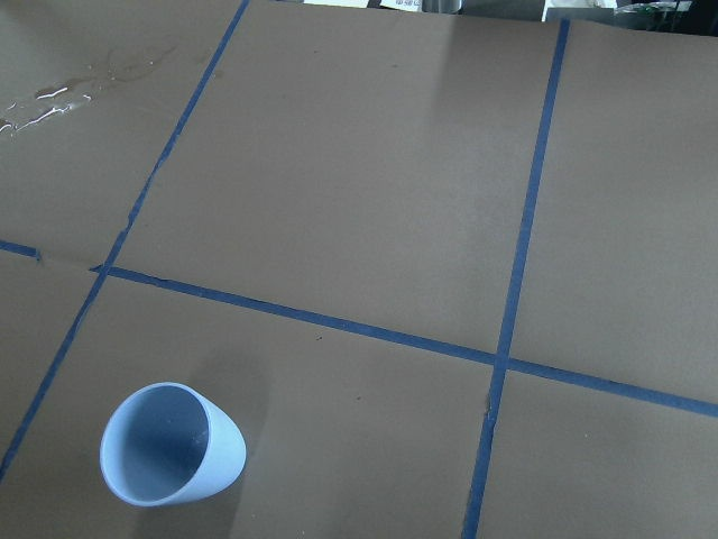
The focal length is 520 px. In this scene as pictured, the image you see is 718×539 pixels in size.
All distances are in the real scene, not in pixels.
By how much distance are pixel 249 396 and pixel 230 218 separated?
187mm

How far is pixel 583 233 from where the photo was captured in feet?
1.563

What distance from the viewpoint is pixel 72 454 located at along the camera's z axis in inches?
17.88

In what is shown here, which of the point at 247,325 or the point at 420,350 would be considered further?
the point at 247,325

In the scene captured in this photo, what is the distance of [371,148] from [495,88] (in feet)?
0.492

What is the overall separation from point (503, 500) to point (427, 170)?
0.309m

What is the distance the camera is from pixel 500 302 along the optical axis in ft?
1.507

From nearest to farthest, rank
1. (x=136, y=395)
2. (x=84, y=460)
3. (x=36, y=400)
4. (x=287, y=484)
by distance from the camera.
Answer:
1. (x=136, y=395)
2. (x=287, y=484)
3. (x=84, y=460)
4. (x=36, y=400)

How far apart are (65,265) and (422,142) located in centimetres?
39.3

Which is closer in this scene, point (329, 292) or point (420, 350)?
point (420, 350)

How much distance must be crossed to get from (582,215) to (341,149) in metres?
0.250

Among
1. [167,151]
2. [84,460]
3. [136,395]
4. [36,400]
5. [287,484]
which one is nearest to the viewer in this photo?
[136,395]

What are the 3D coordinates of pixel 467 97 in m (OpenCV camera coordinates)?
(0.115, -0.184, 0.560)

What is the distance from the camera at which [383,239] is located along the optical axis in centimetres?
50.2

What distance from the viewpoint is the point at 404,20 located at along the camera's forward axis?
620mm

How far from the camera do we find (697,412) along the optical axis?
0.401 meters

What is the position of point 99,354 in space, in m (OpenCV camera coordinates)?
(-0.247, 0.082, 0.491)

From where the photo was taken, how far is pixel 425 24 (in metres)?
0.613

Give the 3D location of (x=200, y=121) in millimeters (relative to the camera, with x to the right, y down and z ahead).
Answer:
(-185, -168, 599)

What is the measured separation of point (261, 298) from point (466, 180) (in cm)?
23.1

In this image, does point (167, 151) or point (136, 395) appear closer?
point (136, 395)

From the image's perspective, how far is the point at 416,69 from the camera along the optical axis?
58.6cm

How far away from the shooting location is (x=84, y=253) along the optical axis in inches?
21.37
